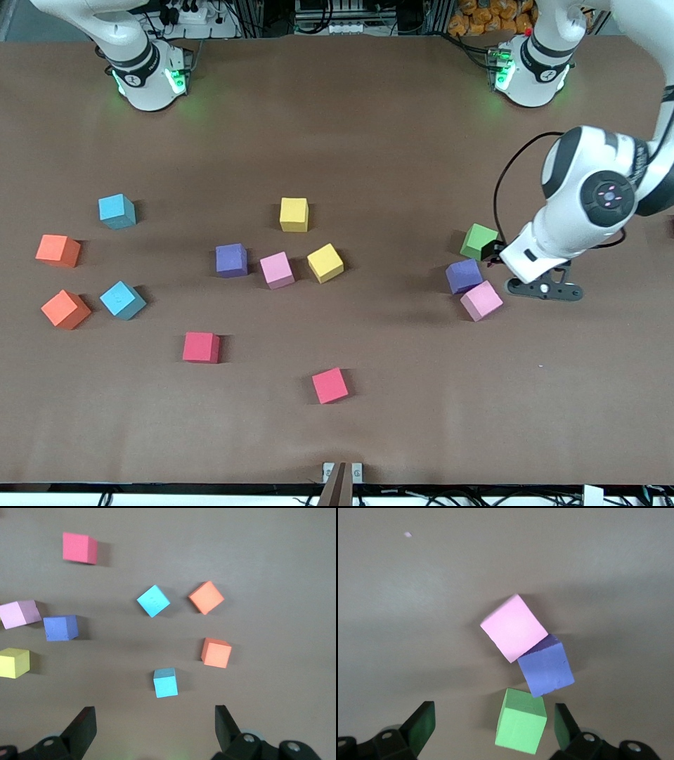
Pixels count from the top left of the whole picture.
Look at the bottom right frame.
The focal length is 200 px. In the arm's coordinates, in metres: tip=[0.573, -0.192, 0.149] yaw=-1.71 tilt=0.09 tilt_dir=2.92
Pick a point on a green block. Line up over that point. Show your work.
Green block: pixel (521, 720)
Where the gripper would land: (501, 657)
Error right in the image: about 0.026 m
Error up in the image: about -0.074 m
Image right, in the arm's axes = (cos(yaw), sin(yaw)) = (cos(-1.71), sin(-1.71)) = (-0.139, -0.990)
Image up, in the arm's axes = (-sin(yaw), cos(yaw)) = (0.990, -0.139)
Move = error right * image right + error up * image up = 0.026 * (-0.139, -0.990) + (-0.074) * (0.990, -0.139) = (-0.077, -0.015) m
New position = tip + move = (0.573, -0.192) + (-0.077, -0.015) = (0.496, -0.207) m
Length of the move = sqrt((-0.077)^2 + (-0.015)^2) = 0.078 m
Lined up before moving (within 0.02 m)? 0.078 >= 0.02, so no
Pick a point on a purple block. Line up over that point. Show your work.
Purple block: pixel (547, 667)
Where the gripper would land: (501, 657)
Error right in the image: about 0.060 m
Error up in the image: about 0.003 m
Image right, in the arm's axes = (cos(yaw), sin(yaw)) = (cos(-1.71), sin(-1.71)) = (-0.139, -0.990)
Image up, in the arm's axes = (-sin(yaw), cos(yaw)) = (0.990, -0.139)
Move = error right * image right + error up * image up = 0.060 * (-0.139, -0.990) + 0.003 * (0.990, -0.139) = (-0.005, -0.060) m
New position = tip + move = (0.573, -0.192) + (-0.005, -0.060) = (0.568, -0.252) m
Length of the move = sqrt((-0.005)^2 + (-0.060)^2) = 0.060 m
Lined up before moving (within 0.02 m)? 0.060 >= 0.02, so no
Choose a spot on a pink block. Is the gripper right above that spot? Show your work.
Pink block: pixel (514, 627)
Where the gripper would land: (501, 657)
Error right in the image: about 0.019 m
Error up in the image: about 0.056 m
Image right, in the arm's axes = (cos(yaw), sin(yaw)) = (cos(-1.71), sin(-1.71)) = (-0.139, -0.990)
Image up, in the arm's axes = (-sin(yaw), cos(yaw)) = (0.990, -0.139)
Move = error right * image right + error up * image up = 0.019 * (-0.139, -0.990) + 0.056 * (0.990, -0.139) = (0.053, -0.027) m
New position = tip + move = (0.573, -0.192) + (0.053, -0.027) = (0.626, -0.219) m
Length of the move = sqrt(0.053^2 + (-0.027)^2) = 0.059 m
Lined up (within 0.02 m)? 0.059 >= 0.02, so no
